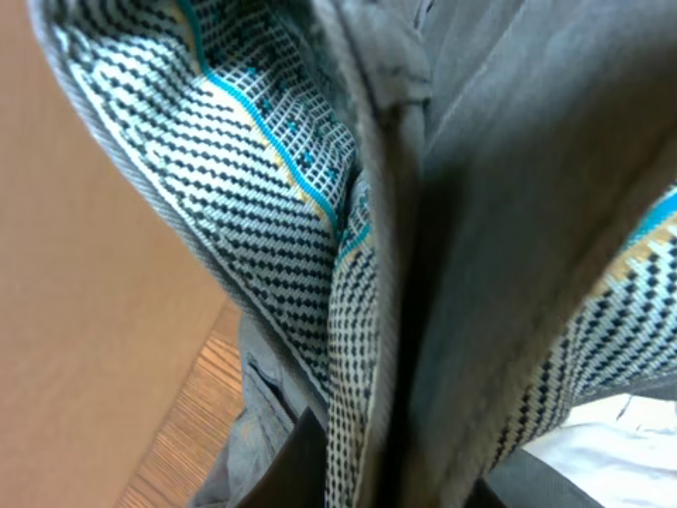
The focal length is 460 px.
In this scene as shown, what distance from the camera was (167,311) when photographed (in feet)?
1.626

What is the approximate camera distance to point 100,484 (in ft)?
1.674

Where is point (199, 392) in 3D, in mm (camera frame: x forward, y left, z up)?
(532, 156, -157)

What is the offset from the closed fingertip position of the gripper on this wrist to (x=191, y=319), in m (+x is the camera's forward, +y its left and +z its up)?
(0.432, 0.171, -0.039)

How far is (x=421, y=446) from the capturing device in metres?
0.070

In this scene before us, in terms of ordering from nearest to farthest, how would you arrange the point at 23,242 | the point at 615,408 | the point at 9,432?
the point at 615,408 → the point at 23,242 → the point at 9,432

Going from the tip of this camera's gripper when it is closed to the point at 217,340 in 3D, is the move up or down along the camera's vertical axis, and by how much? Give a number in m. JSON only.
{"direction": "down", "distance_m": 0.067}

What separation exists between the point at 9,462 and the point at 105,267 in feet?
0.610

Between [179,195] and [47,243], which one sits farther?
[47,243]

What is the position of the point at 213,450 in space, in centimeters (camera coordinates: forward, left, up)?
(50.0, 13.2, -21.0)

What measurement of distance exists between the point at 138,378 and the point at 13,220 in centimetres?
21.7

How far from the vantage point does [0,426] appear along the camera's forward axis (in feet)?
1.316

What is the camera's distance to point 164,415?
541 mm

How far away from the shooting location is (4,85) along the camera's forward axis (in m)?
0.322

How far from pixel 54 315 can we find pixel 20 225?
86 mm

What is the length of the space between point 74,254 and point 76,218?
0.105ft

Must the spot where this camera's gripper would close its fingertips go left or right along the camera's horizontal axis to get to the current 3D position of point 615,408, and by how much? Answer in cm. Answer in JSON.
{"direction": "right", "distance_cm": 18.9}

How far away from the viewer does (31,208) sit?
1.183ft

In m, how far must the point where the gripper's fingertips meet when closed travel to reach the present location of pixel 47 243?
0.371

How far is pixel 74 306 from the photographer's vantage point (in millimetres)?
415

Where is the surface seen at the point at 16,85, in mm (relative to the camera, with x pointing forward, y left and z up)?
(327, 216, 114)

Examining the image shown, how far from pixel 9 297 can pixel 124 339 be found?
120mm

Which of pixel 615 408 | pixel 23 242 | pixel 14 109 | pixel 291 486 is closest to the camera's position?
pixel 291 486

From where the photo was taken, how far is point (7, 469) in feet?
1.386

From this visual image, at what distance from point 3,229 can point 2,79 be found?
103 millimetres

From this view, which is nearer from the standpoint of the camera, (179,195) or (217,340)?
(179,195)

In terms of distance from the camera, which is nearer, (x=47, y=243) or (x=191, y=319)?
(x=47, y=243)
